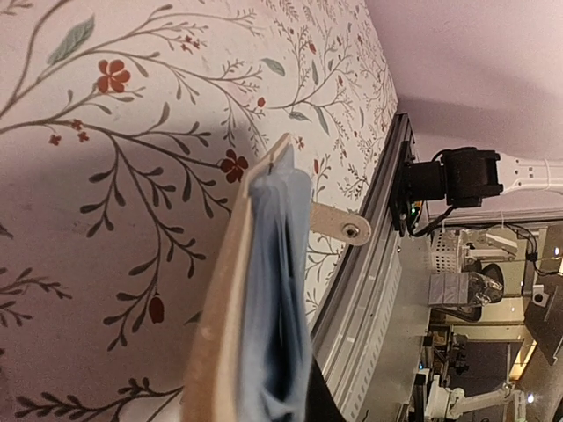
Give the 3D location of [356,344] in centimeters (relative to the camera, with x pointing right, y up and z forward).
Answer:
(7.7, -13.5, 26.7)

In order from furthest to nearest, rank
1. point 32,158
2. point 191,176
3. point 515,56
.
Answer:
point 515,56
point 191,176
point 32,158

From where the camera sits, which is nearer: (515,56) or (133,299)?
(133,299)

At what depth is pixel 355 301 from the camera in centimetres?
26.7

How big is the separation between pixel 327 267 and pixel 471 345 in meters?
3.746

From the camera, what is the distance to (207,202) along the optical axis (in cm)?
13.1

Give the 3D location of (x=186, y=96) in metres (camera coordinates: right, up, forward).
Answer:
(-0.042, 0.050, 0.124)

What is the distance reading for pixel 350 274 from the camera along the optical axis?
26.5cm

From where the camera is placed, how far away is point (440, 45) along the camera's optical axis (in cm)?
46.8

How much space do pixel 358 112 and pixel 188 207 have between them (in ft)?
0.826

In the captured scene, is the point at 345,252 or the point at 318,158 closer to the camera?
the point at 318,158

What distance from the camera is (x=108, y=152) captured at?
0.308 ft

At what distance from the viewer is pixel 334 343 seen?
8.98 inches

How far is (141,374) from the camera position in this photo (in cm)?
8.2

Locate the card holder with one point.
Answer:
(264, 299)

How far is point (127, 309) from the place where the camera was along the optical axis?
3.74 inches

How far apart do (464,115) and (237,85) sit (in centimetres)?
57.5

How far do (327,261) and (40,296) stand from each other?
0.192 metres
